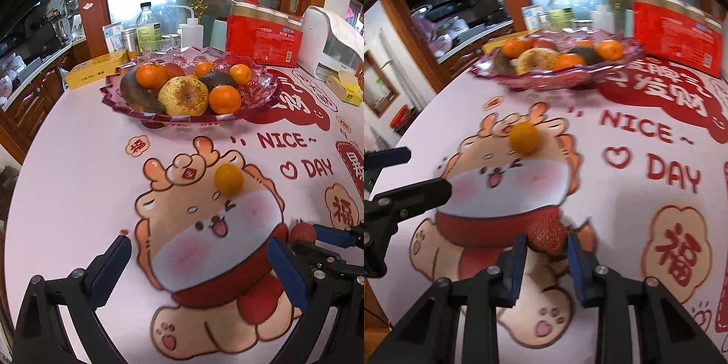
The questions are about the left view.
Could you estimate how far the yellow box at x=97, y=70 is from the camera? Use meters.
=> 0.356 meters from the camera.
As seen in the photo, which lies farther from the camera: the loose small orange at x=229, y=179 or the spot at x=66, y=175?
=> I'd go with the spot at x=66, y=175.
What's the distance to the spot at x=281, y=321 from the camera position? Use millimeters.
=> Around 113 millimeters.
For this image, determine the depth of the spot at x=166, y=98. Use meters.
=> Depth: 0.209 meters.
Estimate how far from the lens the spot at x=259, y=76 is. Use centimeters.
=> That's 23.6 centimeters.
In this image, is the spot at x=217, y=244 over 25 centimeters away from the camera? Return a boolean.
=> false
